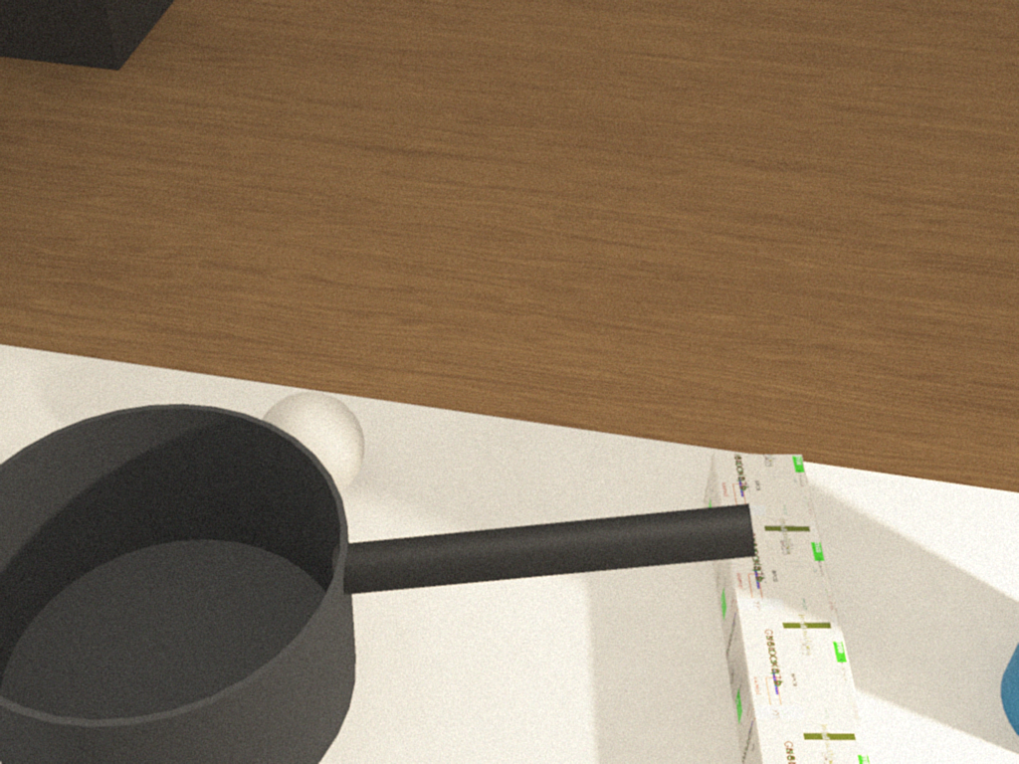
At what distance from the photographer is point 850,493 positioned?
2.291 ft

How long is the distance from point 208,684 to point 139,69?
2.009 metres

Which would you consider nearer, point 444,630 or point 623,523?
point 623,523

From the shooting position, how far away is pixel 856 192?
7.069 ft

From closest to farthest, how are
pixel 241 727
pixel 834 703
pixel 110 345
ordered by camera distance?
pixel 241 727, pixel 834 703, pixel 110 345

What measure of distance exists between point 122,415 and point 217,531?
8.9 centimetres

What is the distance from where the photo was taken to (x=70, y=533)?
0.624 metres

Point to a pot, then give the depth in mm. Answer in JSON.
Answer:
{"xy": [223, 579], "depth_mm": 645}

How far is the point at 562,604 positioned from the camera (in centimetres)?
64.2

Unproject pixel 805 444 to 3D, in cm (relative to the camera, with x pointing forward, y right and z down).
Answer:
(173.3, 39.2, 8.2)

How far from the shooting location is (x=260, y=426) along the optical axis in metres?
0.596

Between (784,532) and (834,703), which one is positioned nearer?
(834,703)

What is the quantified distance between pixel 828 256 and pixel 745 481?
1449 mm

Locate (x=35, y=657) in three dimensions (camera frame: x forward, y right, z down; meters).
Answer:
(0.610, -0.221, 0.128)

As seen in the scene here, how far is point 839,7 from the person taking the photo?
2.619m

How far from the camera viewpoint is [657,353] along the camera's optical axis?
1858mm

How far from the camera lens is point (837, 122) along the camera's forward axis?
2308mm

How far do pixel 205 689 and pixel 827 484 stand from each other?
0.338 meters
